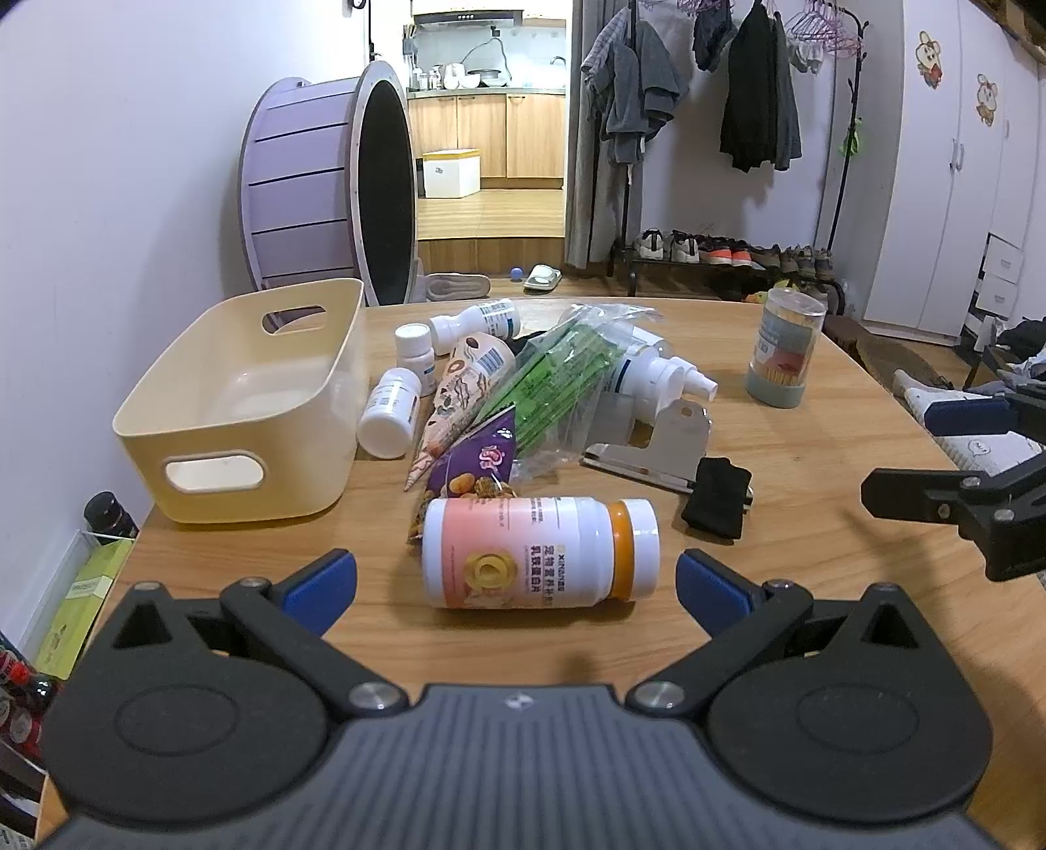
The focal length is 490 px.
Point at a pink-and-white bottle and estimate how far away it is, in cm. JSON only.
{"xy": [537, 553], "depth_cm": 18.0}
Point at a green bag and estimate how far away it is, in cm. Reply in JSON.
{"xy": [556, 373], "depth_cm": 26.5}
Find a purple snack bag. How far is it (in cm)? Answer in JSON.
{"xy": [478, 465], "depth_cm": 23.4}
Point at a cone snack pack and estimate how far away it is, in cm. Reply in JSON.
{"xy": [458, 399], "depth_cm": 29.6}
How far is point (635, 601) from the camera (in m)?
0.208
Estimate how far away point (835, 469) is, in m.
0.277
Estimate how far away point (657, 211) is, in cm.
188.1
